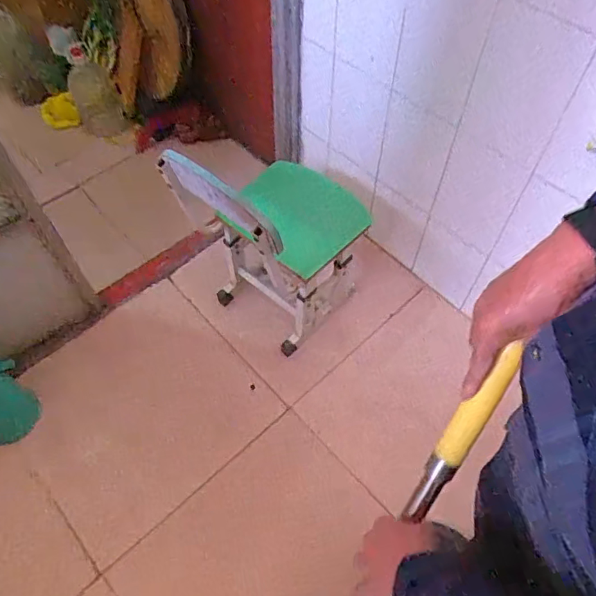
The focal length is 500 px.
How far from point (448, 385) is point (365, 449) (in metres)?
0.295

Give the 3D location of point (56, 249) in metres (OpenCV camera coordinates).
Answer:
(-0.629, -0.126, 1.305)

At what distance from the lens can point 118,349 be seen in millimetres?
1397

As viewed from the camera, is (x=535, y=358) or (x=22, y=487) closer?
(x=535, y=358)

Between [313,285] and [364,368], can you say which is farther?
[364,368]

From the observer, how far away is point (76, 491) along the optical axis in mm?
1332

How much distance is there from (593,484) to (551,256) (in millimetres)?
216

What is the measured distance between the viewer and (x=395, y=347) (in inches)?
57.18

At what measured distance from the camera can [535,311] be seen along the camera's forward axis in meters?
0.451

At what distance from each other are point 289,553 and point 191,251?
36.91 inches

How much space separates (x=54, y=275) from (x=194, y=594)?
2.878 ft

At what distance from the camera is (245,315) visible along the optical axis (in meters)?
1.512

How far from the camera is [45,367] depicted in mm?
1307

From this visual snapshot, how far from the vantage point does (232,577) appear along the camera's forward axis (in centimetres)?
123.0

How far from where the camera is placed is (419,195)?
4.384 ft

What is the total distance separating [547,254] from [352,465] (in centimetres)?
100.8

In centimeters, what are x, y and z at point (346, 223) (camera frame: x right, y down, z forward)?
(11.6, -17.9, 120.2)

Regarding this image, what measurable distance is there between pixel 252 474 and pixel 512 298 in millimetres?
1016

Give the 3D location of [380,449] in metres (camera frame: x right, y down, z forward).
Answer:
(0.221, 0.406, 1.342)

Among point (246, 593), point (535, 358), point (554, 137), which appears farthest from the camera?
point (246, 593)

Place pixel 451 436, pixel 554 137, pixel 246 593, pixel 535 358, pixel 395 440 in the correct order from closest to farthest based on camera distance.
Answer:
pixel 535 358
pixel 451 436
pixel 554 137
pixel 246 593
pixel 395 440

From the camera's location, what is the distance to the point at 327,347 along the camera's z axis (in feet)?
4.873

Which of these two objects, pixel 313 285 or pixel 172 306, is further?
pixel 172 306
